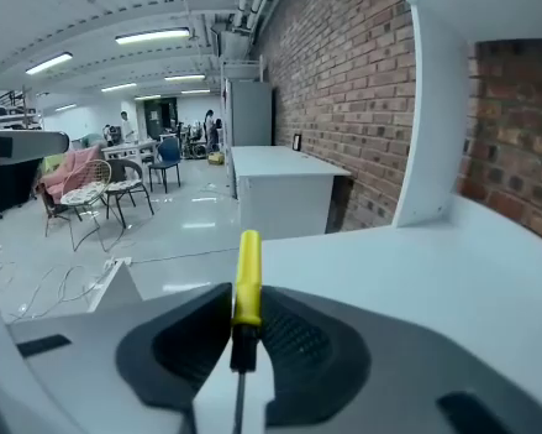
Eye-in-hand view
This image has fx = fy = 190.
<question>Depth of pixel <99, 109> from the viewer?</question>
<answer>Close to 3343 millimeters.</answer>
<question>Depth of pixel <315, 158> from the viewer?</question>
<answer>Close to 1302 millimeters.</answer>
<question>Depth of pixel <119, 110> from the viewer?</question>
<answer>Close to 3523 millimeters.</answer>
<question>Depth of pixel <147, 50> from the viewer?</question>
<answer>Close to 2612 millimeters.</answer>
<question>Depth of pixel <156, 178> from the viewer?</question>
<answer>Close to 3201 millimeters.</answer>
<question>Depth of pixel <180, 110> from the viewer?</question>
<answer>Close to 3844 millimeters.</answer>
